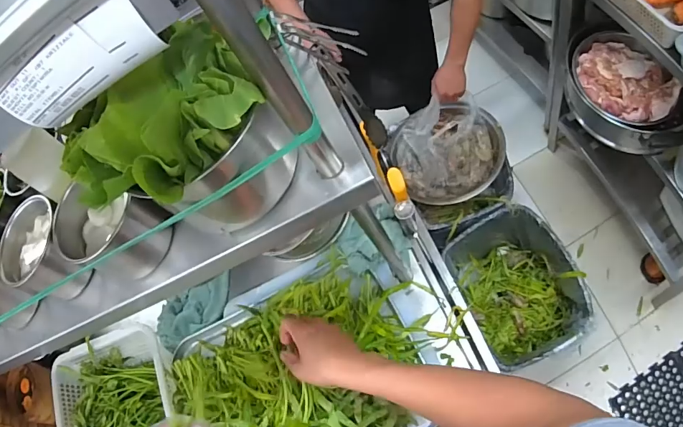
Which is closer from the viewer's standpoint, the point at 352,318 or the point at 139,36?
the point at 139,36

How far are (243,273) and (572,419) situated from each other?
69.0 cm

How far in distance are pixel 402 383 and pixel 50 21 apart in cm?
47.4

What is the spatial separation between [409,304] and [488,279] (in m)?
0.536

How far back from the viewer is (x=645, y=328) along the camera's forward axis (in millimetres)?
1263

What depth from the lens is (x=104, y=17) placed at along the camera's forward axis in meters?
0.202

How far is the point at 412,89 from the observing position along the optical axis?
1.439 meters

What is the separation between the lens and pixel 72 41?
0.204 metres

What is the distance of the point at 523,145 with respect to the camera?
1.709m

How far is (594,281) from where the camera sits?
1.405 m

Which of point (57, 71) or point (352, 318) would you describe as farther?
point (352, 318)

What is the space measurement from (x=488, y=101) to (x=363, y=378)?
5.132 feet

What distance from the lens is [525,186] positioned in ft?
5.390

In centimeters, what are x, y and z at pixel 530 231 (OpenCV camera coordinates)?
(50.6, 5.6, 111.3)

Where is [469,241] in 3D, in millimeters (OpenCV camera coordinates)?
(366, 85, 1234)

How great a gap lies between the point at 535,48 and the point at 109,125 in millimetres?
1682

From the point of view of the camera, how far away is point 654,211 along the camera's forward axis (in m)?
1.167

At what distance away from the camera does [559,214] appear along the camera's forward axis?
1.526m

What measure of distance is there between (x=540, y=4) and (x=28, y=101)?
1475 mm

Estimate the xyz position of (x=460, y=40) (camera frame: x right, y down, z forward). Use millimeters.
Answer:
(311, -442, 1049)
